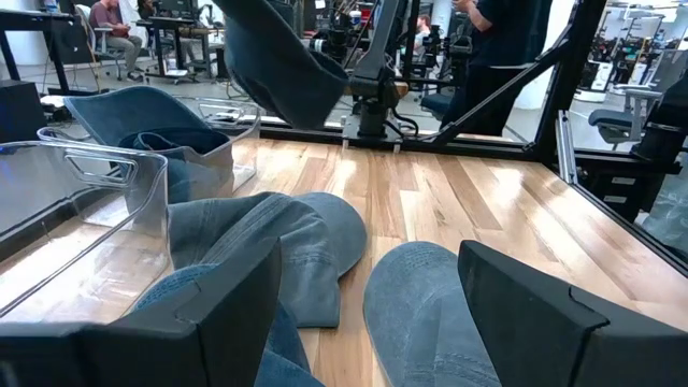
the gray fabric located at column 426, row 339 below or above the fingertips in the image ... below
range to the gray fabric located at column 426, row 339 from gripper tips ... 13.2 cm
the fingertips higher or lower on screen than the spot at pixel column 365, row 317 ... higher
